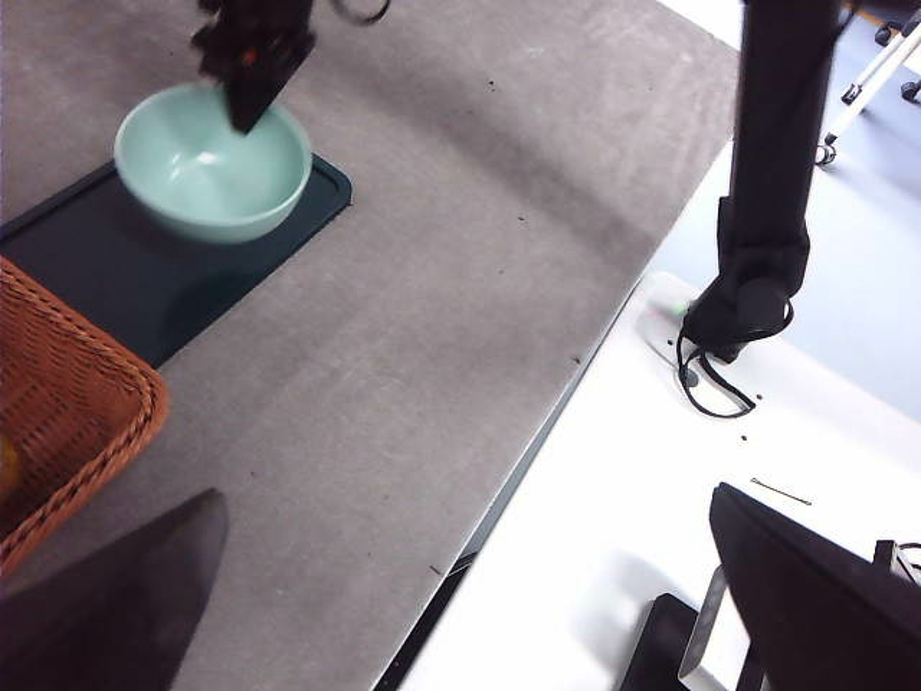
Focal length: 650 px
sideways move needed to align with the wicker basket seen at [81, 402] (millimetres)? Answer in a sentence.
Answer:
Relative to the jaws, the side-to-side position of the wicker basket seen at [81, 402] is 252 millimetres left.
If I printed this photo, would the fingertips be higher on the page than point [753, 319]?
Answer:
No.
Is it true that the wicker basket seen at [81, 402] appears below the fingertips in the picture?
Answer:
No.
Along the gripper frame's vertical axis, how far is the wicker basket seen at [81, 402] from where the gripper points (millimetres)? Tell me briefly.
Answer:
It's 111 millimetres down.
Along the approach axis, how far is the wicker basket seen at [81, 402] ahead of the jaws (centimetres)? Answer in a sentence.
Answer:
Only counting the approach direction, the wicker basket seen at [81, 402] is forward of the fingertip plane by 27.9 centimetres.
